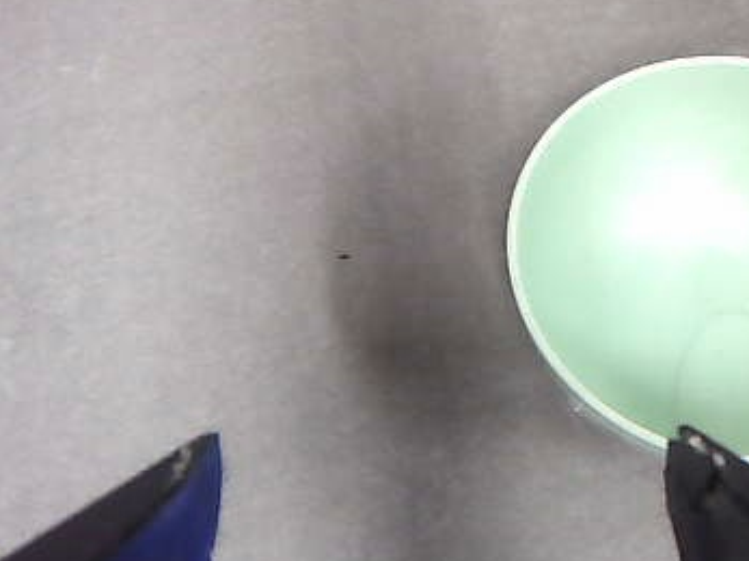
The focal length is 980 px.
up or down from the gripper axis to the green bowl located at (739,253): Down.
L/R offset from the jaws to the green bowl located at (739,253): 0.119 m right.
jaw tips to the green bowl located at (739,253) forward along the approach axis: 0.260 m.
